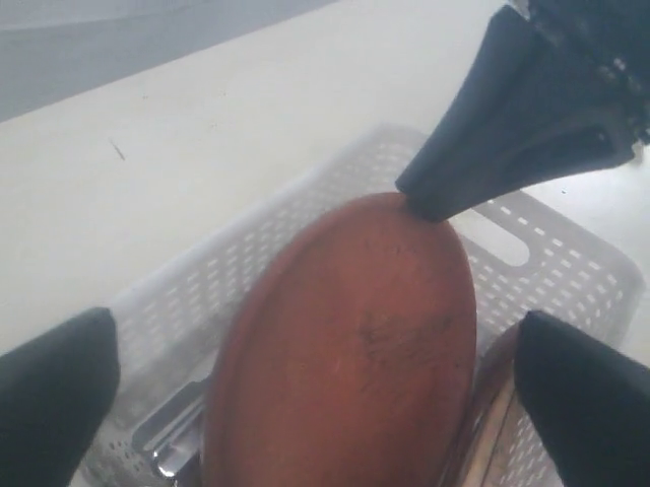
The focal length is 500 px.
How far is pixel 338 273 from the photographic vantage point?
15.8 cm

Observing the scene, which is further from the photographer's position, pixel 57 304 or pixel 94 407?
pixel 57 304

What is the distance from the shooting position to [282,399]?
0.145 meters

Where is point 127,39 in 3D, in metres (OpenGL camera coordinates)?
(-0.287, 0.266, -0.736)

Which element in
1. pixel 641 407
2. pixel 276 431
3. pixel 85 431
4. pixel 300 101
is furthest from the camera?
pixel 300 101

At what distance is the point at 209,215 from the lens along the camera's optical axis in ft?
1.124

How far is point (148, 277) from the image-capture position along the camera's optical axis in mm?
303

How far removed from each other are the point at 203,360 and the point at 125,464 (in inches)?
2.35

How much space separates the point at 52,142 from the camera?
374 mm

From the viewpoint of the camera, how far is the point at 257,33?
1.727 feet

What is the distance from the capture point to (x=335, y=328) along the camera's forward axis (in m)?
0.155

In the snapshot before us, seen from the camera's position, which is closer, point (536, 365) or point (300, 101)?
point (536, 365)

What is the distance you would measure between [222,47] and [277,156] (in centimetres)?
17.4

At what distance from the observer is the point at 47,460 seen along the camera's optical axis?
0.092 meters

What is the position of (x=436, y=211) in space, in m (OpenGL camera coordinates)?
(0.045, 0.004, -0.201)

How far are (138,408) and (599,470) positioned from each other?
0.219 metres

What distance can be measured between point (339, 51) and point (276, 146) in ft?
0.567
